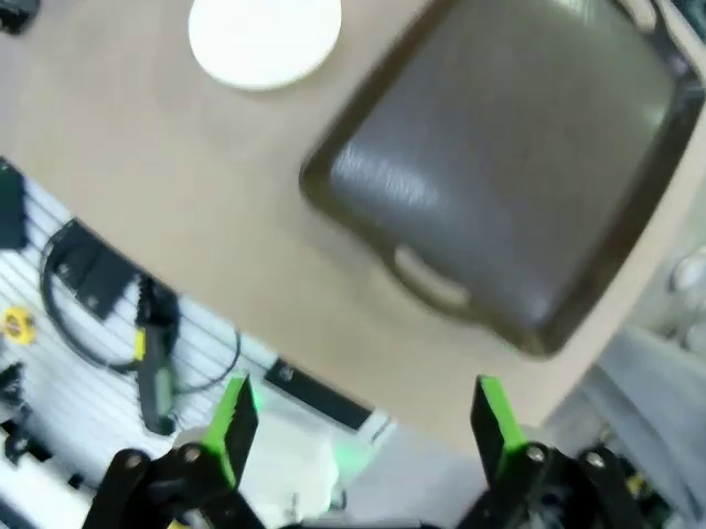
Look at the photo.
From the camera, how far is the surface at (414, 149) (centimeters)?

31.6

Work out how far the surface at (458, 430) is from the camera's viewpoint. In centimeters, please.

39.0

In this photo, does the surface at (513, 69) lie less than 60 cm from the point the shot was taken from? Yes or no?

yes

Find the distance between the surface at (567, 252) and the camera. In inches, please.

13.6

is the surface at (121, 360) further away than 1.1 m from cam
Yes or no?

no

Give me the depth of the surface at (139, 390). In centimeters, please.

46.4

